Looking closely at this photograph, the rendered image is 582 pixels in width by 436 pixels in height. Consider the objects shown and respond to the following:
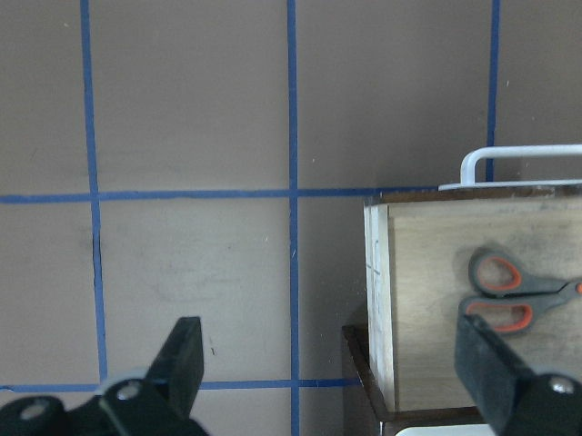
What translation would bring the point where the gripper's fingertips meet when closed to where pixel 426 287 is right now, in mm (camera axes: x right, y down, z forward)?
(113, 31, 257)

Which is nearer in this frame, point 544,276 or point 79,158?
point 544,276

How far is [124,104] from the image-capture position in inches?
20.58

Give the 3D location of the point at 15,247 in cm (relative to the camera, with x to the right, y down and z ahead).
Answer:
(-35.5, 3.8, 53.0)

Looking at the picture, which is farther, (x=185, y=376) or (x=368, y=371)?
(x=368, y=371)

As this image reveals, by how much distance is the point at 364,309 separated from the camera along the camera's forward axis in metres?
0.539

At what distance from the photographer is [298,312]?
53.8 cm

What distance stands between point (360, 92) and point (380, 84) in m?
0.026

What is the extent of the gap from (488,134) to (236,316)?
1.278ft

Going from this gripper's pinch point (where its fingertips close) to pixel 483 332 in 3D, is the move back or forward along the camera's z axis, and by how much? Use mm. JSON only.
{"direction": "back", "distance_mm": 34}

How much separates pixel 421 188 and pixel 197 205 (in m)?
0.281

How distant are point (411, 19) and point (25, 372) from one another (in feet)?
2.158

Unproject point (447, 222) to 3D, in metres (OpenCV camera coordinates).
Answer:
(0.138, 0.006, 0.394)

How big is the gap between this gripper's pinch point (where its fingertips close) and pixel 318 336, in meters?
0.398

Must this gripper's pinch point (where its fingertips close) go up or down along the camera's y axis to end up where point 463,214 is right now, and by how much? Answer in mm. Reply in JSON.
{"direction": "up", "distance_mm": 41}

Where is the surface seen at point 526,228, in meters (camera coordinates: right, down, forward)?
(0.225, 0.011, 0.420)

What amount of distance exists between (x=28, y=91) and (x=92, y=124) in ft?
0.288

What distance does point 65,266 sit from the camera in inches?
20.97

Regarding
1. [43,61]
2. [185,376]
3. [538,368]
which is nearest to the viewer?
[185,376]

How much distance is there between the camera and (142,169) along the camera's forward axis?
0.527 metres

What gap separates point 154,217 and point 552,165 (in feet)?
1.651

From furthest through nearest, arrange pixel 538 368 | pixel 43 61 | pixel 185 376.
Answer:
pixel 43 61, pixel 538 368, pixel 185 376

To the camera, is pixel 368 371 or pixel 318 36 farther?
pixel 318 36

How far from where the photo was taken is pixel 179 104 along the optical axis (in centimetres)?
52.3

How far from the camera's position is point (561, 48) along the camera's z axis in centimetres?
52.6

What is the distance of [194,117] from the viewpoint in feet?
1.721

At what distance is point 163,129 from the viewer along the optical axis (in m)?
0.525
